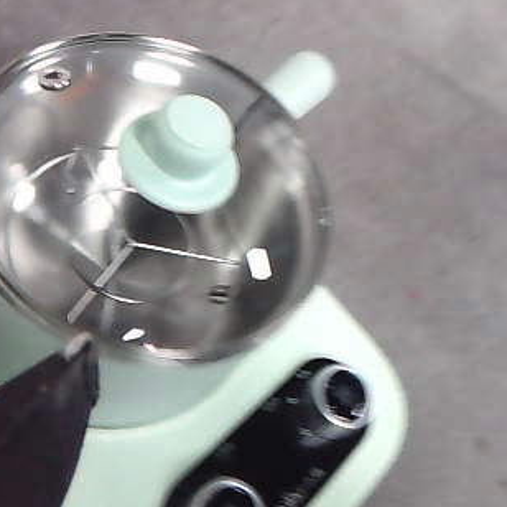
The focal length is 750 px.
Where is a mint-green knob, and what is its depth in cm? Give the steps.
Location: (178, 158)
Opposite edges: (134, 187), (233, 131)
Size in pixels = √((233 − 134)² + (187 − 131)²) = 114 px
Real size ≈ 4.3 cm
Distance from the camera = focal length × real size ÷ size in pixels = 750 × 4.3 ÷ 114 = 28.3 cm
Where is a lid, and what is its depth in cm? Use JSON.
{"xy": [122, 163], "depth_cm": 28.9}
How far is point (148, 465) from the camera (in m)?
0.338
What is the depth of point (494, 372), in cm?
53.1
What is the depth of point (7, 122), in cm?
30.6
